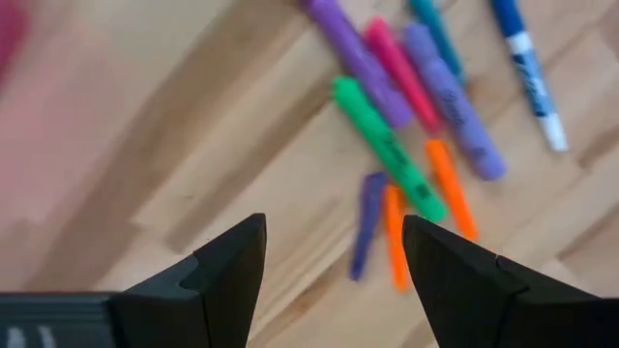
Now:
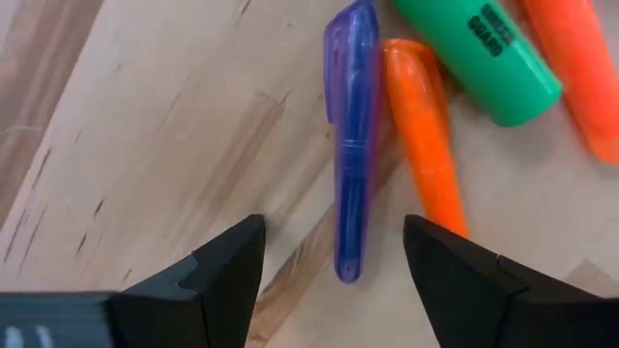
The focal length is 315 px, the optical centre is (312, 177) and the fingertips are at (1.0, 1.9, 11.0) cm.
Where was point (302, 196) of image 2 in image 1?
[337, 243]
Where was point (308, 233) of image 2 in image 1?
[336, 259]
